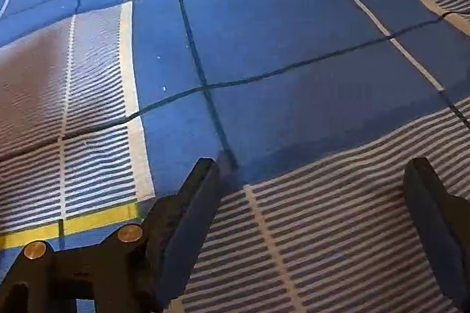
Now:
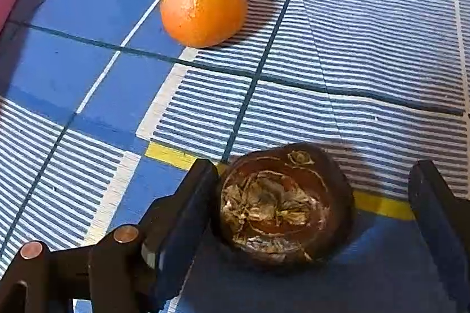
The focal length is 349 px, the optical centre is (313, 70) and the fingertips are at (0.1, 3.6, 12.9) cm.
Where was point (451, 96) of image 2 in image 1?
[52, 128]
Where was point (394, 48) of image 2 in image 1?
[19, 110]
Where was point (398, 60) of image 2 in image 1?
[20, 119]
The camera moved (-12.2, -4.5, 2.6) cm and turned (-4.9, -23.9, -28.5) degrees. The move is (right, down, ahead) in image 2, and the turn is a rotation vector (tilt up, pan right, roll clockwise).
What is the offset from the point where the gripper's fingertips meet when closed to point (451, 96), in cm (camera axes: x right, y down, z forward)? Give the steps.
Match in image 1: (52, 128)
Lens distortion: too large to triangulate
Estimated depth ≈ 14.7 cm
Right of the camera ≈ 6.1 cm
Down from the camera ≈ 1.1 cm
From the fingertips = (right, down, depth) - fingertips = (6.1, 1.1, 14.7) - (0.1, 3.6, 12.9) = (6.0, -2.5, 1.8) cm
If I closed now, would that point be between the fingertips? no
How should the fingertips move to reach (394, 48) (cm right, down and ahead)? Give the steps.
Match in image 1: (19, 110)
Lens distortion: too large to triangulate
Estimated depth ≈ 16.6 cm
Right of the camera ≈ 4.0 cm
Down from the camera ≈ -1.1 cm
From the fingertips = (right, down, depth) - fingertips = (4.0, -1.1, 16.6) - (0.1, 3.6, 12.9) = (3.9, -4.7, 3.7) cm
If I closed now, would that point be between the fingertips? no
